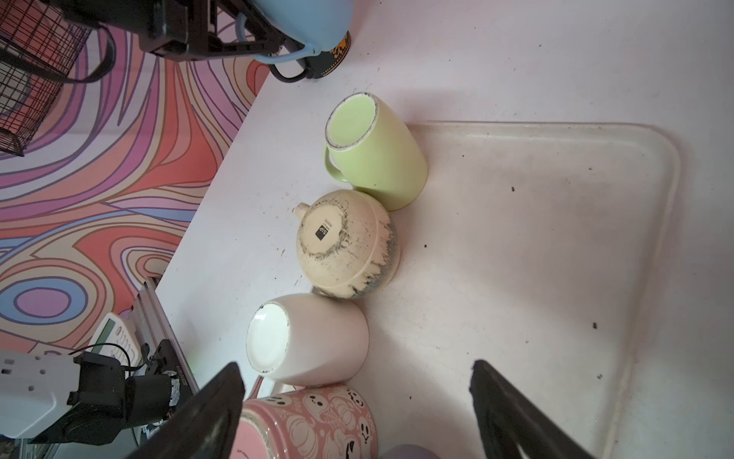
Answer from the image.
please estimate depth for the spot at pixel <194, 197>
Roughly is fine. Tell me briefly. About 63 cm from the camera.
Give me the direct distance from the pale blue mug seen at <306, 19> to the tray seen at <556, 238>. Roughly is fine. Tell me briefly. About 29 cm.
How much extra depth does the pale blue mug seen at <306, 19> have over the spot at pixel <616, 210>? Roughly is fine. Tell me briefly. About 5 cm.
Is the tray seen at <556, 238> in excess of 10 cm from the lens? Yes.
